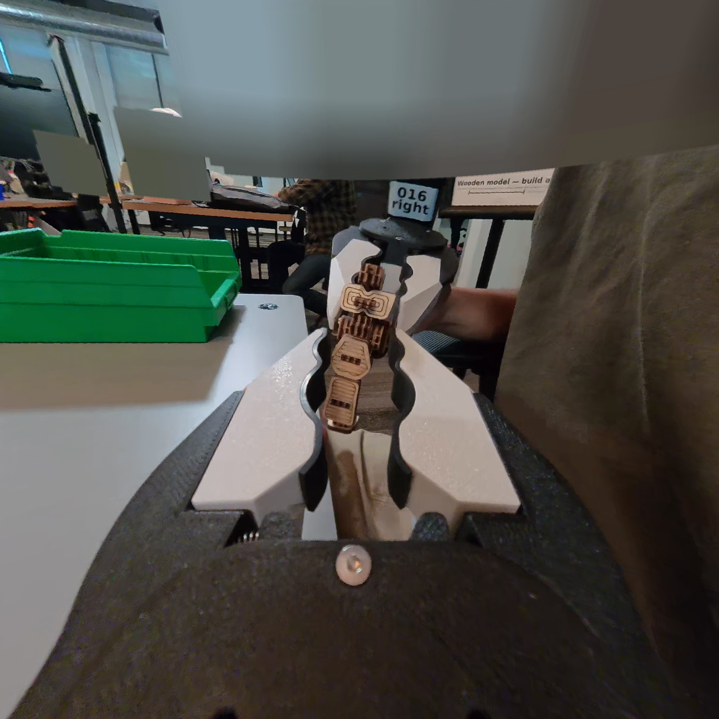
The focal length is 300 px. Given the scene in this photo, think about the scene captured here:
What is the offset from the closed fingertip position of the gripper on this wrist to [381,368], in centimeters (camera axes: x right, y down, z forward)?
(13.0, 6.9, 164.3)

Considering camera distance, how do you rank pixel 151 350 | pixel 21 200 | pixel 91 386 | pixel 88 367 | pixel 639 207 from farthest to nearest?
pixel 21 200 > pixel 151 350 > pixel 88 367 > pixel 91 386 > pixel 639 207

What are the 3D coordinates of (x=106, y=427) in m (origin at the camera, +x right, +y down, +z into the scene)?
(-0.210, 0.056, 0.250)

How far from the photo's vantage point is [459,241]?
3.910 m

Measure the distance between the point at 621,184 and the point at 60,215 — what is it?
3638 millimetres

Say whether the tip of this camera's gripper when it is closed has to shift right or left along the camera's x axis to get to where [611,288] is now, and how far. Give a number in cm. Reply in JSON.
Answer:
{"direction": "right", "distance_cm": 15.5}

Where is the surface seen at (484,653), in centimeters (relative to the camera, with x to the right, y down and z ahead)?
(1.7, 4.0, 4.1)

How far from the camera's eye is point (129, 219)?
13.913ft

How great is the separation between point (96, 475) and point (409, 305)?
0.241 meters

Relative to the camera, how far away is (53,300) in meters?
0.336

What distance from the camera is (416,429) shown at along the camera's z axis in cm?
8.1

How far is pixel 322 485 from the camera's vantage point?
0.078 meters

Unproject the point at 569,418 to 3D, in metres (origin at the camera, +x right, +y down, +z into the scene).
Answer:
(0.136, 0.038, 0.195)

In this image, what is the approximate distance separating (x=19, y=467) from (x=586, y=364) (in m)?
0.388

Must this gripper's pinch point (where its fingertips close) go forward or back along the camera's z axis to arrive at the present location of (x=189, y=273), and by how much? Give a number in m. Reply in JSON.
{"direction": "forward", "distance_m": 0.192}

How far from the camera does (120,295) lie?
34.5 cm

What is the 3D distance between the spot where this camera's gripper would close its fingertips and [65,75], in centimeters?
133.0

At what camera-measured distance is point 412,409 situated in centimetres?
8.9

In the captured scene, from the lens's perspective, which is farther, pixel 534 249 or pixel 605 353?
pixel 534 249

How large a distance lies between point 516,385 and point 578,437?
0.238 ft

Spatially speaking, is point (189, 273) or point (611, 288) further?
point (189, 273)

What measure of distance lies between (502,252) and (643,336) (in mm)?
3033

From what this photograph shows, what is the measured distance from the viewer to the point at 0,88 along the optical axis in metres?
3.896

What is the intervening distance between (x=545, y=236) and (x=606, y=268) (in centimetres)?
7.1

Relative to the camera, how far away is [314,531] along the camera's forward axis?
187 mm

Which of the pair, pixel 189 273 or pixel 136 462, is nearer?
pixel 136 462

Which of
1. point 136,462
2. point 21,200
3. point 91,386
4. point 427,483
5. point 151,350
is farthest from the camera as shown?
point 21,200
